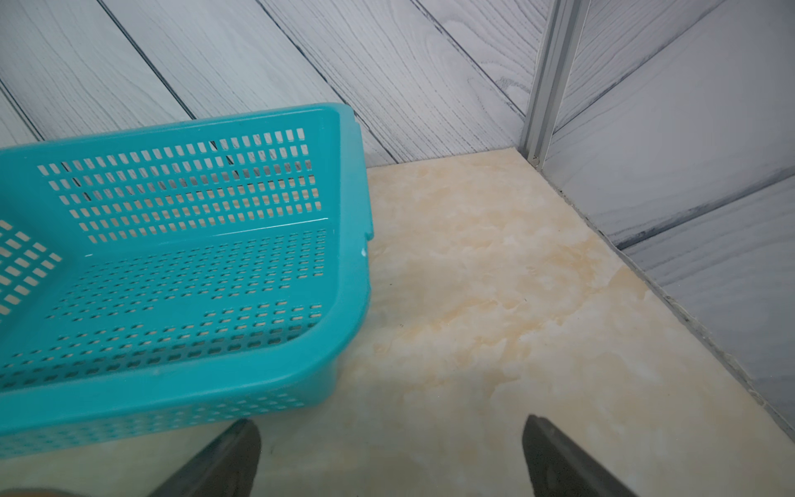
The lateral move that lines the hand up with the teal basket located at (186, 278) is 19.8 centimetres left.
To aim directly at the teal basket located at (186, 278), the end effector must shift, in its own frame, down.
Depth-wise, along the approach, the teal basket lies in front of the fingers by 16.7 centimetres.
